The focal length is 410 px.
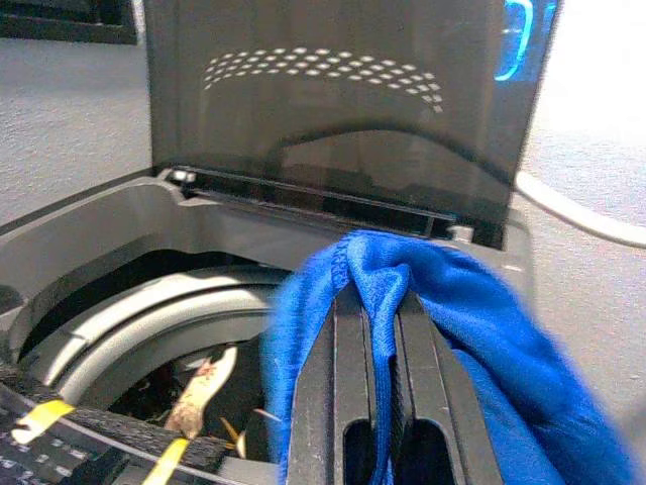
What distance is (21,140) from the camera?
20.23 inches

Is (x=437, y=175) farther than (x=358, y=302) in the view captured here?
Yes

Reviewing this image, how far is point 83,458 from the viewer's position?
189 millimetres

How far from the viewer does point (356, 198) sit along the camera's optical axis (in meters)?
0.410

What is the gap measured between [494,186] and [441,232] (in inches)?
2.43

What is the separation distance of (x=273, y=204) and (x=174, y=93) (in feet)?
0.585

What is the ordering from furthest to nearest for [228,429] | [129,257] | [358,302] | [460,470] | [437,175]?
[129,257] > [437,175] > [228,429] > [358,302] > [460,470]

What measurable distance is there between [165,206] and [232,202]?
0.083 m

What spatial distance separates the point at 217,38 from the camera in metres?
0.435

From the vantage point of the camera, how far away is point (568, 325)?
0.525 metres

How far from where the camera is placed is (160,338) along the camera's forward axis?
50.9 cm

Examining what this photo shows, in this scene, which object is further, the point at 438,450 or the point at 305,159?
the point at 305,159

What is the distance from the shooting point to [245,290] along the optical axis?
0.545 meters

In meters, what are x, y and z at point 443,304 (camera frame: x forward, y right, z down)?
(0.112, 0.034, 0.019)

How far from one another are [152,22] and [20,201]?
0.943ft

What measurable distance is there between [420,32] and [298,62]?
0.124 meters

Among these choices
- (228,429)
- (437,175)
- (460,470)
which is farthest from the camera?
(437,175)

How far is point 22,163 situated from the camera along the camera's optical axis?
20.45 inches

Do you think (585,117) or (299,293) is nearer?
(299,293)

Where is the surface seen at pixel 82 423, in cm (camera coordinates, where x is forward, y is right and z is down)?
(20.3, -11.8, 9.3)

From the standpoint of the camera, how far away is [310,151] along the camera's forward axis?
0.441 meters

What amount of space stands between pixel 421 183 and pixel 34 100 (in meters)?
0.488

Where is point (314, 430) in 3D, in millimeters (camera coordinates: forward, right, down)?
(65, -1, 31)
